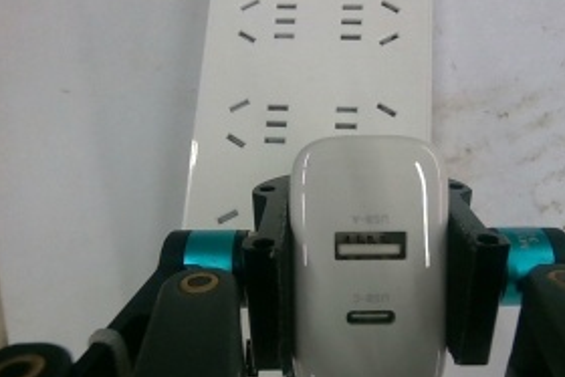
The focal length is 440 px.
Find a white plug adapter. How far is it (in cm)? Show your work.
Location: (368, 180)
Endpoints: (295, 269), (444, 269)
Apparent span = 444 - 295 = 149 px
True span ≈ 3.2 cm
Distance from the camera = focal length · true span / apparent span = 440 · 3.2 / 149 = 9.4 cm
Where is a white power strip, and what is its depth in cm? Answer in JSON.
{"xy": [315, 69], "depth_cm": 16.2}
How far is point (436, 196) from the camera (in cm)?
9.4
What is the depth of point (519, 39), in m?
0.191
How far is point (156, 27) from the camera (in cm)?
20.2
